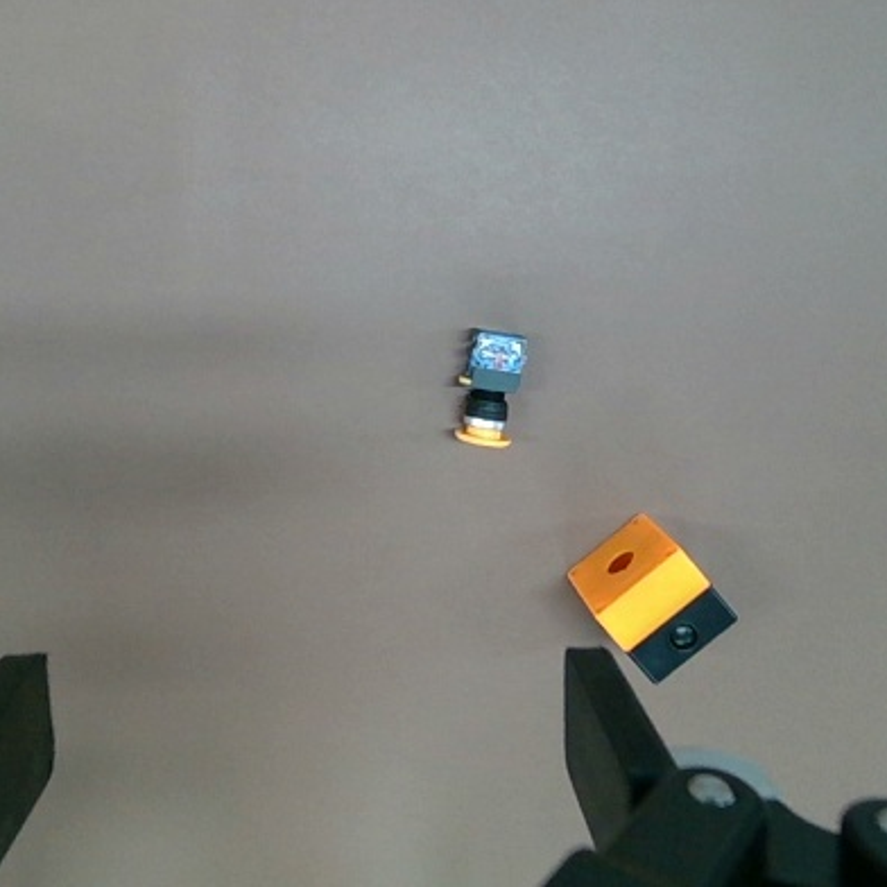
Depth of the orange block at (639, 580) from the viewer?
Approximately 56.9 cm.
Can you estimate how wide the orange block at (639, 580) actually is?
Roughly 7.2 cm.
